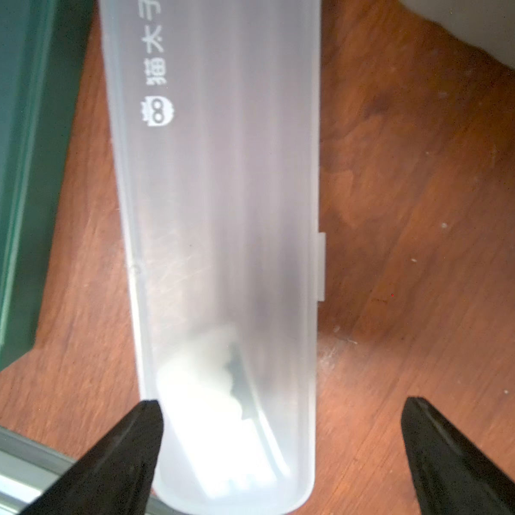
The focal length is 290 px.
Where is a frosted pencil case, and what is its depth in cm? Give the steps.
Pixel: (224, 223)
Endpoints: (126, 258), (323, 255)
Span in pixels = sqrt((323 - 126)^2 + (258 - 255)^2) = 197 px
True span: about 8.4 cm
Distance from the camera = focal length * true span / span in pixels = 290 * 8.4 / 197 = 12.4 cm
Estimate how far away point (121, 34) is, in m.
0.107
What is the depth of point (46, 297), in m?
0.132
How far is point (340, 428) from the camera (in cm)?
14.1
